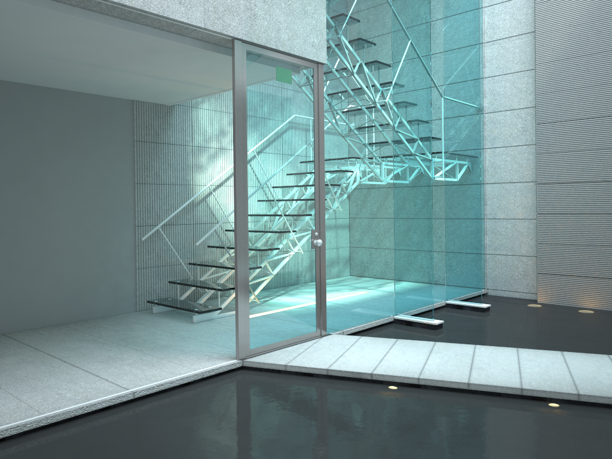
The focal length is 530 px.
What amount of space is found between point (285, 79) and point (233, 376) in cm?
201

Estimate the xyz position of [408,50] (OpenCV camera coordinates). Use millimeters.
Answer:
(884, -1385, 4568)

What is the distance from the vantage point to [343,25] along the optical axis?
4175mm

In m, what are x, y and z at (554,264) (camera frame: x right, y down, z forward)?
(2.54, 0.54, 5.41)

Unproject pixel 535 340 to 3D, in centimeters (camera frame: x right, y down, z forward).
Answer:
(174, 98, 401)

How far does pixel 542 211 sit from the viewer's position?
18.0 feet

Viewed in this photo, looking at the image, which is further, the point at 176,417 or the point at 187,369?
the point at 187,369

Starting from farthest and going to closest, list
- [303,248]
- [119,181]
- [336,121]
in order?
[119,181] → [336,121] → [303,248]

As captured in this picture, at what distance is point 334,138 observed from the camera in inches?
161

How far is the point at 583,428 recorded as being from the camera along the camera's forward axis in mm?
2434

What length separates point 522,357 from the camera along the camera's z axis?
3.36 metres

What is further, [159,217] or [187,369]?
[159,217]

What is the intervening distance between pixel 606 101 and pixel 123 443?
5.04 meters

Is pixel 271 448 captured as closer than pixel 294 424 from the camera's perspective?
Yes

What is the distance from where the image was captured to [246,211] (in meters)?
3.43

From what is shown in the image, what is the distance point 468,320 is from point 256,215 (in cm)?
236

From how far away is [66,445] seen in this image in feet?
7.61

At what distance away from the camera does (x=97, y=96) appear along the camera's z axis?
4.75 m

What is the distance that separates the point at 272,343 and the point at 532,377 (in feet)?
5.34

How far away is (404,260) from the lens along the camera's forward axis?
15.2 feet

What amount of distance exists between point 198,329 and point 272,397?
1526 millimetres

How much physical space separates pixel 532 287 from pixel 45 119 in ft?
16.6

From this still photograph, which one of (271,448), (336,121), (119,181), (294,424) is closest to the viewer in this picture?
(271,448)
